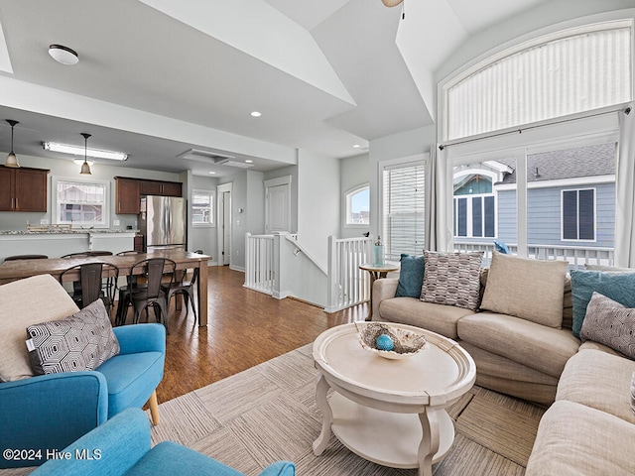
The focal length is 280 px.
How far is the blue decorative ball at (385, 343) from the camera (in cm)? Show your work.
Endpoints: (375, 343), (394, 343)
True size: about 10.7 cm
Size in pixels = 394 - 375 = 19 px
Depth = focal length * true size / size in pixels = 280 * 10.7 / 19 = 157.7 cm
